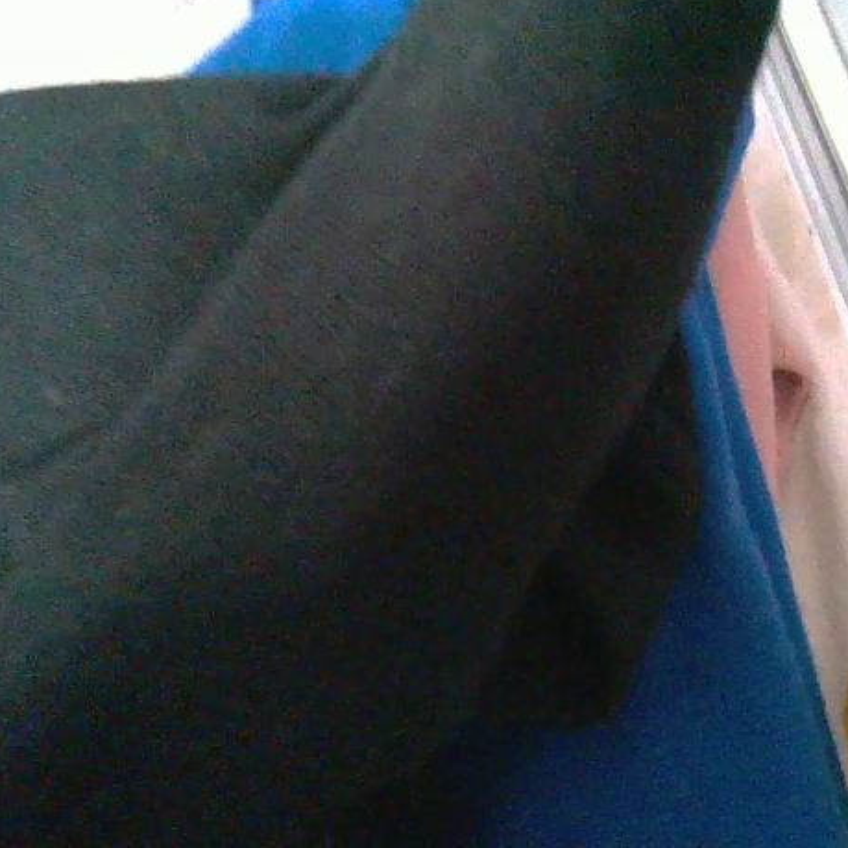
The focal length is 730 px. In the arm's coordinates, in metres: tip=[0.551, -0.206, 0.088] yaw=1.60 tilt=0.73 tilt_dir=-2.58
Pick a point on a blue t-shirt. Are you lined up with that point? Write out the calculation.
Blue t-shirt: pixel (721, 702)
Spot straight below the gripper: (531, 687)
Gap right in the image ≈ 0.024 m
Gap up in the image ≈ -0.001 m
Image right, in the arm's axes = (cos(yaw), sin(yaw)) = (cos(1.60), sin(1.60)) = (-0.029, 1.000)
Image up, in the arm's axes = (-sin(yaw), cos(yaw)) = (-1.000, -0.029)
Move = gap right · image right + gap up · image up = 0.024 · (-0.029, 1.000) + (-0.001) · (-1.000, -0.029) = (0.000, 0.024) m
Goal = tip + move = (0.551, -0.206) + (0.000, 0.024) = (0.551, -0.182) m
Distance to move = √(0.000² + 0.024²) = 0.024 m
Lined up (within 0.02 m)? 0.024 ≥ 0.02, so no
